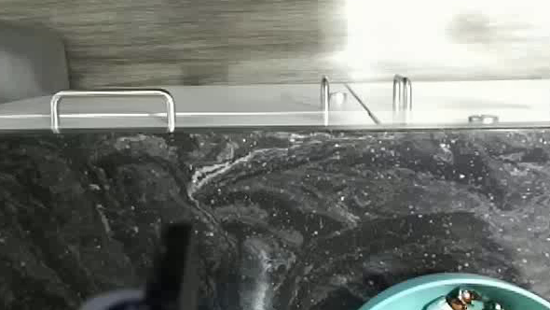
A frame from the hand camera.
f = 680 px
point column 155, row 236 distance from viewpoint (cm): 46
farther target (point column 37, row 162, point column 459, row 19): point column 459, row 19
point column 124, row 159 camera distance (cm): 45
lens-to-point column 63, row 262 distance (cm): 47
